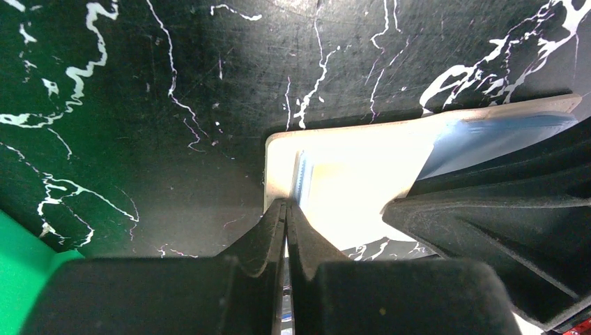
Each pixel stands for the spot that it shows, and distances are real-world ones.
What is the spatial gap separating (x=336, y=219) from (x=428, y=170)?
0.175ft

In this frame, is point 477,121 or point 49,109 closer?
point 49,109

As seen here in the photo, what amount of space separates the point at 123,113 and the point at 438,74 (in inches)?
4.34

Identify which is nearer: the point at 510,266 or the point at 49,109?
the point at 49,109

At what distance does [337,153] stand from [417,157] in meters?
0.041

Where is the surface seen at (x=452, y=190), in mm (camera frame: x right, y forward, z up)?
(77, 141, -10)

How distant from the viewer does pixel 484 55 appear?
112mm

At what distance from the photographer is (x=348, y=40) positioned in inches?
3.62

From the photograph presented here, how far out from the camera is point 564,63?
12.8 centimetres

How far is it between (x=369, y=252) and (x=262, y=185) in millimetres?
147

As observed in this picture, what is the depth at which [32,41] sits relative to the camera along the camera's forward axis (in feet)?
0.228

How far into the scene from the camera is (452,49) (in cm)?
10.6

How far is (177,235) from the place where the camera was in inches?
5.89

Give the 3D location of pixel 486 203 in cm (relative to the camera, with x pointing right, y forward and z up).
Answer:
(8.0, 12.2, -1.3)

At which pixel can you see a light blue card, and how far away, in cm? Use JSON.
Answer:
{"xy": [488, 136], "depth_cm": 13.9}

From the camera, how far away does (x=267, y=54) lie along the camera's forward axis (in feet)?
0.289

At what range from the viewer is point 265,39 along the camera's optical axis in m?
0.085

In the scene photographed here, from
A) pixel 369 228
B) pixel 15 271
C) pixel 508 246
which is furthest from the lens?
pixel 369 228
